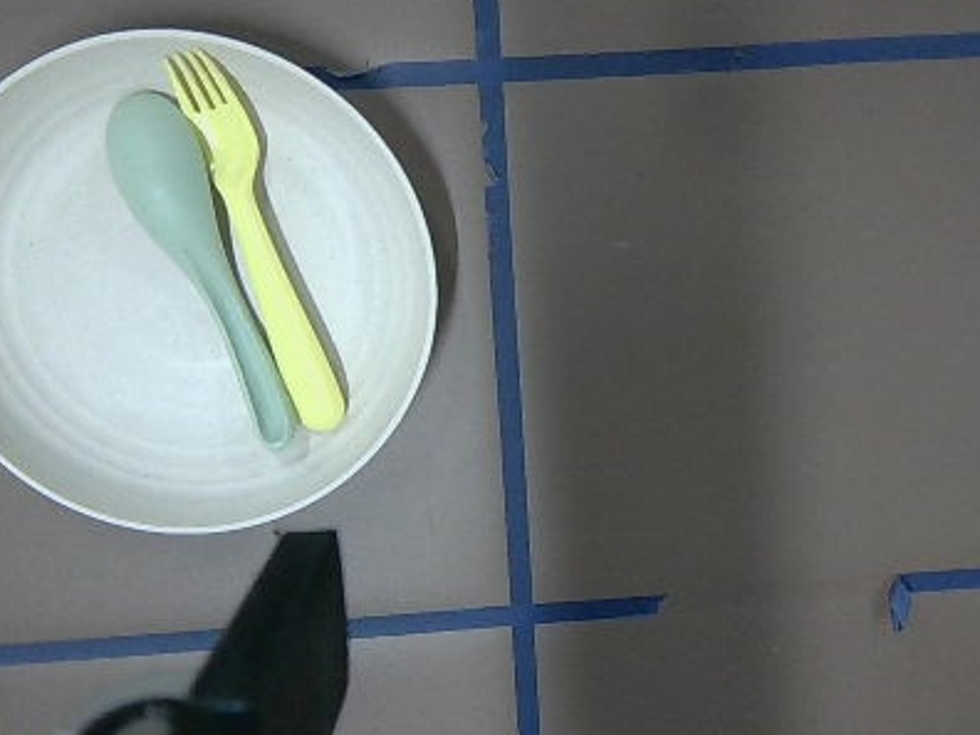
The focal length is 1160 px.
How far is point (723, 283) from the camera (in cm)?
48.1
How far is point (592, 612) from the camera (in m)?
0.508
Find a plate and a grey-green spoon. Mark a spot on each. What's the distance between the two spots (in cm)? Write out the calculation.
Plate: pixel (75, 352), depth ≈ 46.5 cm
Grey-green spoon: pixel (152, 144), depth ≈ 43.6 cm
Difference in the image plane ≈ 9.1 cm
Depth difference = 46.5 - 43.6 = 2.9 cm
Straight-line distance = √(difference in the image plane² + depth difference²) = √(9.1² + 2.9²) = 9.6 cm
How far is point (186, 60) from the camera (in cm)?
43.2
